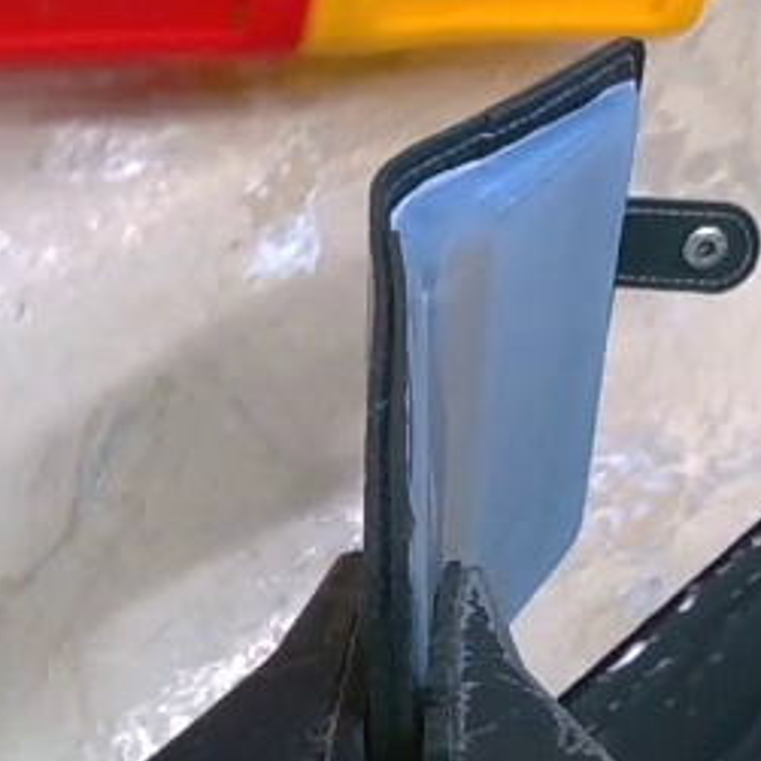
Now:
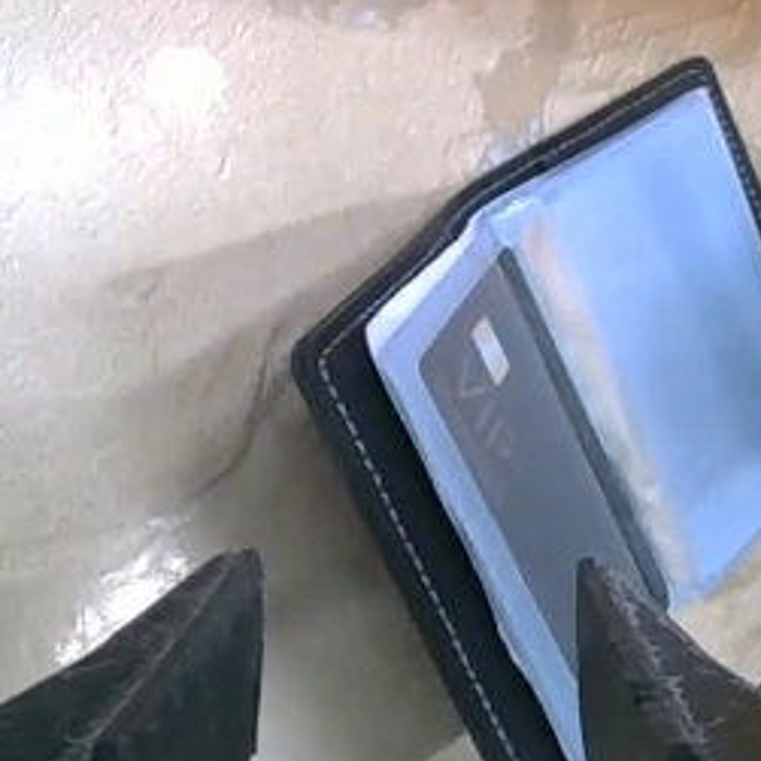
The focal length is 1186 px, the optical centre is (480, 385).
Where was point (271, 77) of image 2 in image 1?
[53, 234]
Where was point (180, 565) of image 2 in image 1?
[34, 617]
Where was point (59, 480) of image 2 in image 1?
out of view
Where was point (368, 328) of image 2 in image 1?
moved
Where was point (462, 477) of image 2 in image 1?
moved
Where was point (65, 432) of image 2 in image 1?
out of view
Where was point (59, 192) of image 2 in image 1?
out of view
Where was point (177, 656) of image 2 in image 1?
on the gripper
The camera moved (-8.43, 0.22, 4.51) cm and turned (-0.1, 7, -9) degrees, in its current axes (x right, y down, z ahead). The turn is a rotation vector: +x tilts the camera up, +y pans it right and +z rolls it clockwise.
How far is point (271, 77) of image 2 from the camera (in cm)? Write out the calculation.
Match in image 1: (53, 234)
Lens distortion: small
Corrected for the turn = (53, 234) rotated by (0.1, -7, 9) degrees = (-87, 144)
Disparity in x = -87 - 271 = -358 px
Pixels from centre = -87 - 480 = -567 px
Depth = (focal length * move right - pixels from centre * move ahead) / disparity = (1186 * (-8.43) - (-567) * 4.51) / (-358) = (-9997.98 - (-2557.17)) / (-358) = -7440.81 / (-358) = 20.8 cm
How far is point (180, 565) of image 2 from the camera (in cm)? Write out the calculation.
Match in image 1: (34, 617)
Lens distortion: small
Corrected for the turn = (34, 617) rotated by (0.1, -7, 9) degrees = (-173, 540)
Disparity in x = -173 - 180 = -353 px
Pixels from centre = -173 - 480 = -653 px
Depth = (focal length * move right - pixels from centre * move ahead) / disparity = (1186 * (-8.43) - (-653) * 4.51) / (-353) = (-9997.98 - (-2945.03)) / (-353) = -7052.95 / (-353) = 20.0 cm
